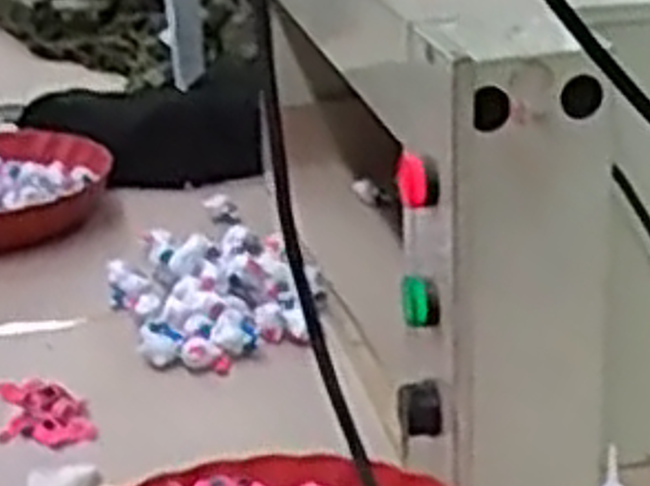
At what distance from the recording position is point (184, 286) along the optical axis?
115.9 centimetres

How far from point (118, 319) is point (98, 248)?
0.129 meters

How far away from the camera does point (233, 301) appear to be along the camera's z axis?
111.9 centimetres

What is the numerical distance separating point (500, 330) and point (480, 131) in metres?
0.110

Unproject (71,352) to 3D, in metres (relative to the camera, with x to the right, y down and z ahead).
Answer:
(-0.207, 0.090, 1.175)

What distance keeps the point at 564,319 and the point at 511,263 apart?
1.74 inches

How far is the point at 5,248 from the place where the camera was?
1.294m

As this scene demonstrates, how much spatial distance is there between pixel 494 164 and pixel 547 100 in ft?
0.132

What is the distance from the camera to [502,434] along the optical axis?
2.489ft

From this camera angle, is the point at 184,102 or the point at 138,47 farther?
the point at 138,47

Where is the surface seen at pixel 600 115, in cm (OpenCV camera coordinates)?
(13.6, -6.3, 71.0)

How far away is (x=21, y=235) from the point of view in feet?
4.298

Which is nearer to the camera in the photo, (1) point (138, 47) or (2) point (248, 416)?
(2) point (248, 416)

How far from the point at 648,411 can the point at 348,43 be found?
0.802 meters

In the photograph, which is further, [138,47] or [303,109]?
[138,47]

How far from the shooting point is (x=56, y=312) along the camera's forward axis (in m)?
1.202

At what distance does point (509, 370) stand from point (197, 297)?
430mm

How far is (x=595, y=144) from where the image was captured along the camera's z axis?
2.327 ft

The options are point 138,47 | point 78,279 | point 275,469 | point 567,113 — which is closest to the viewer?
point 567,113

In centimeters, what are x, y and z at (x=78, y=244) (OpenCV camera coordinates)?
(-22.7, 0.1, 133.1)

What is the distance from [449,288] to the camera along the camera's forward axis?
2.457 ft

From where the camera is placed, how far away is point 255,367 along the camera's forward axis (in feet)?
3.552

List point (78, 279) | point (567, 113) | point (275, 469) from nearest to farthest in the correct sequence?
1. point (567, 113)
2. point (275, 469)
3. point (78, 279)
